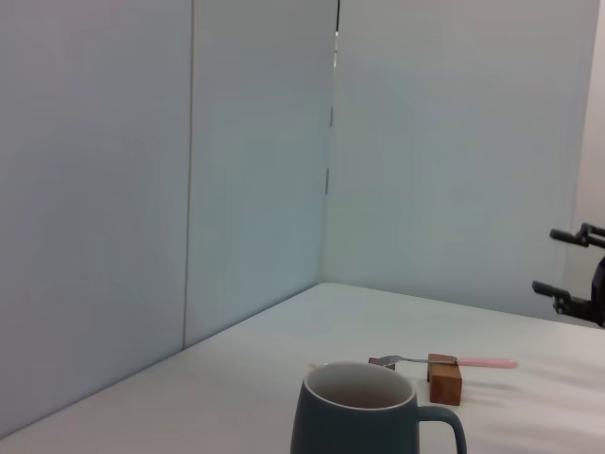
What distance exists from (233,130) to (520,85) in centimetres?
46.8

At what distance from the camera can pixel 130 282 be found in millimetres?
592

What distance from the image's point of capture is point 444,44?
0.927 meters

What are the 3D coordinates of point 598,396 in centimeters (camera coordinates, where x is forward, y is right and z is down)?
(62.8, 32.7, 18.1)

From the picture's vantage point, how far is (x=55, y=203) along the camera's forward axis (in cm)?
49.5

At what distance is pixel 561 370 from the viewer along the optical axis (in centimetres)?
69.6

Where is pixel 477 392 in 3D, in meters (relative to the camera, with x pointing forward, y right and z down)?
(0.620, 0.194, 0.175)

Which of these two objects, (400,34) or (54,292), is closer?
(54,292)

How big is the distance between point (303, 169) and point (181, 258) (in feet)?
1.088

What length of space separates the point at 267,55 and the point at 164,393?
46.0 cm

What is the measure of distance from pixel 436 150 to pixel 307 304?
33.0 cm

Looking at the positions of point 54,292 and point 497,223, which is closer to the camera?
point 54,292

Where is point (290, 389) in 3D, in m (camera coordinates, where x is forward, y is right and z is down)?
(0.605, -0.006, 0.168)

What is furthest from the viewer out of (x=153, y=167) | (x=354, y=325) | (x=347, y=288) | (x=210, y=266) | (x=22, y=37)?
(x=347, y=288)

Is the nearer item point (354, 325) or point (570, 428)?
point (570, 428)

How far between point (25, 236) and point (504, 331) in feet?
2.105

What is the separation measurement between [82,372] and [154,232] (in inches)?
6.17

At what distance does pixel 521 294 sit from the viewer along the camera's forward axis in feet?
3.071

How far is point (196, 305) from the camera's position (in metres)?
0.703

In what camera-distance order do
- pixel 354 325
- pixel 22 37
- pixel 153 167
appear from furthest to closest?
pixel 354 325 > pixel 153 167 > pixel 22 37

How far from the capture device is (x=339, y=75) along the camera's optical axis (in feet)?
3.258

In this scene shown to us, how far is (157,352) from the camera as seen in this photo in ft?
2.122

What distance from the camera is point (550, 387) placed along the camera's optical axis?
647 millimetres
